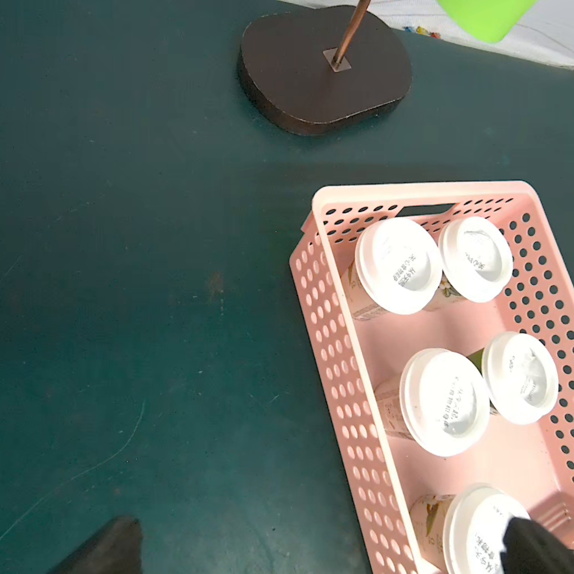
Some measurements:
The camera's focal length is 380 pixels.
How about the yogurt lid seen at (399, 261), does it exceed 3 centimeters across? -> Yes.
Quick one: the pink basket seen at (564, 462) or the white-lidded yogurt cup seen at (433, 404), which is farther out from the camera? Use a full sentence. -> Of the white-lidded yogurt cup seen at (433, 404) and the pink basket seen at (564, 462), the one sitting further away is the pink basket.
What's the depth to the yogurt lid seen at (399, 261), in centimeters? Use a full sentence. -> The camera is separated from the yogurt lid seen at (399, 261) by 28.6 centimeters.
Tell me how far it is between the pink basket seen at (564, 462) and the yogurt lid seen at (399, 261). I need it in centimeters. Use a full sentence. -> The Euclidean distance from the pink basket seen at (564, 462) to the yogurt lid seen at (399, 261) measures 27.6 centimeters.
